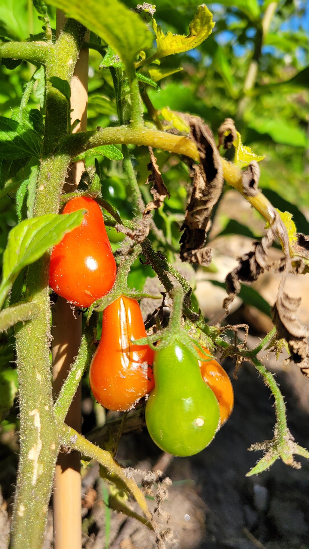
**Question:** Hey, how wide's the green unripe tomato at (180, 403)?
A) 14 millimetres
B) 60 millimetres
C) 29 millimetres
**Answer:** C

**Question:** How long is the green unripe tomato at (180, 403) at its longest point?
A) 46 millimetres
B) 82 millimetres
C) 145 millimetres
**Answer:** A

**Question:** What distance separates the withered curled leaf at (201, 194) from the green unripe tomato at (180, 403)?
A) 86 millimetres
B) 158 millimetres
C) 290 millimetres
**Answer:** A

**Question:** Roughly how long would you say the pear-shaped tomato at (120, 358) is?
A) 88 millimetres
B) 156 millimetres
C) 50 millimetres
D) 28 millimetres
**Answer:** C

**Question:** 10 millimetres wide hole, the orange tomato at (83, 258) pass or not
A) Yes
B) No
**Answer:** B

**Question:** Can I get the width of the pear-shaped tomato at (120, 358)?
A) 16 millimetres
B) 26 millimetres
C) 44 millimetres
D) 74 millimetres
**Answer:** B

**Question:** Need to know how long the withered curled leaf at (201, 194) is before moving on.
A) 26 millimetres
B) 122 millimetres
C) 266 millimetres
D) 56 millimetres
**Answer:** D

